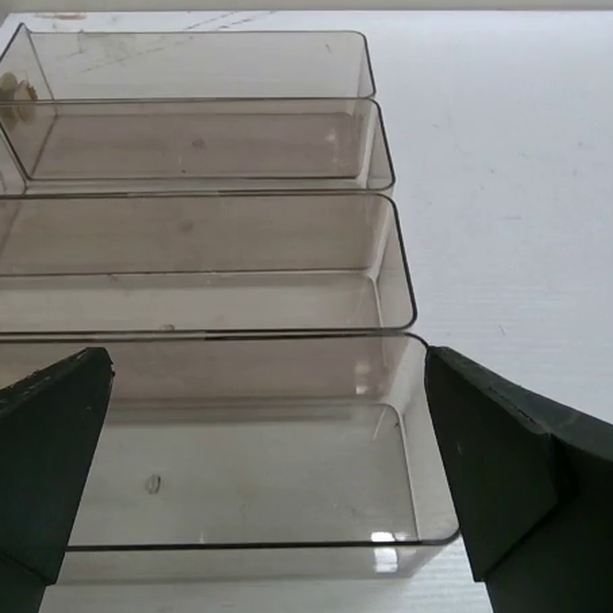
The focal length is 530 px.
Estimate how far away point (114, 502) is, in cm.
22.5
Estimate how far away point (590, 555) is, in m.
0.070
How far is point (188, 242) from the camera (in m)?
0.287
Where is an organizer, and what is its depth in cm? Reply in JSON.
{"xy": [255, 455], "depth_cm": 23.7}
